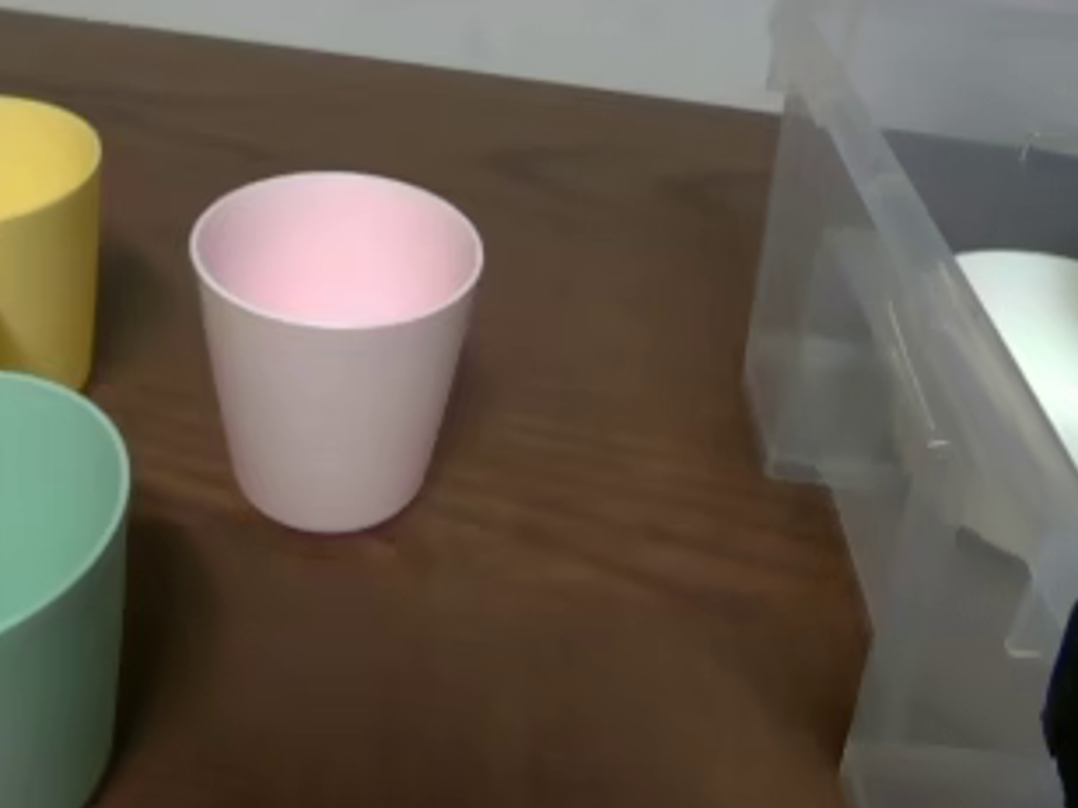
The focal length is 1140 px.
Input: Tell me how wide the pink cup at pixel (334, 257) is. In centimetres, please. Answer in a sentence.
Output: The width of the pink cup at pixel (334, 257) is 6.7 cm.
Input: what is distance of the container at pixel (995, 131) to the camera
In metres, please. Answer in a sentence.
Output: In camera coordinates, the container at pixel (995, 131) has a depth of 0.376 m.
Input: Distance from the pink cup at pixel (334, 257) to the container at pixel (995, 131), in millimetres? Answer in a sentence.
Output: The vector from the container at pixel (995, 131) to the pink cup at pixel (334, 257) has a length of 221 mm.
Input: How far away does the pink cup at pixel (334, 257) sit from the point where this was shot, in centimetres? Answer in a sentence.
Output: The camera is separated from the pink cup at pixel (334, 257) by 34.2 cm.
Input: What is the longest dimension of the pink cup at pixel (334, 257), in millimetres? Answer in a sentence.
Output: Taking its longest dimension, the pink cup at pixel (334, 257) measures about 101 mm.
